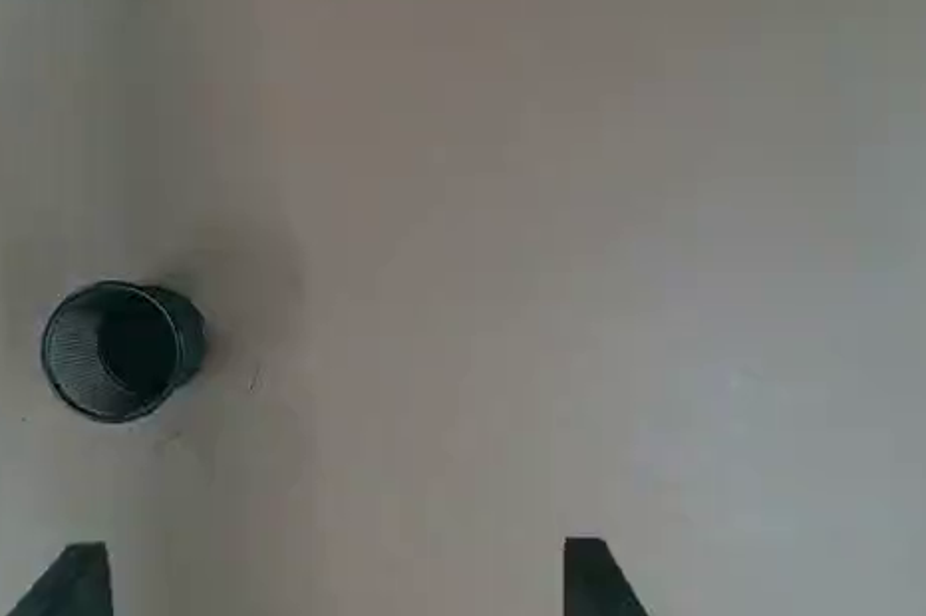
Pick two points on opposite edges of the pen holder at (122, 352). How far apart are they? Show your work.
Actual size ≈ 11.2 cm
Edges: (40, 351), (205, 351)
Size in the image = 205 − 40 = 165 px
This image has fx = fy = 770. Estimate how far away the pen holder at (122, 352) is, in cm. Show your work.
Depth = focal length × actual size ÷ size in the image = 770 × 11.2 ÷ 165 = 52.3 cm
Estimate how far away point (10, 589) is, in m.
0.574
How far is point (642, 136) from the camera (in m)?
0.581
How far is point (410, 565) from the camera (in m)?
0.576
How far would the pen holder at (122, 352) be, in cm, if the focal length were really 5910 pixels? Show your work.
Depth = focal length × actual size ÷ size in the image = 5910 × 11.2 ÷ 165 = 401.2 cm
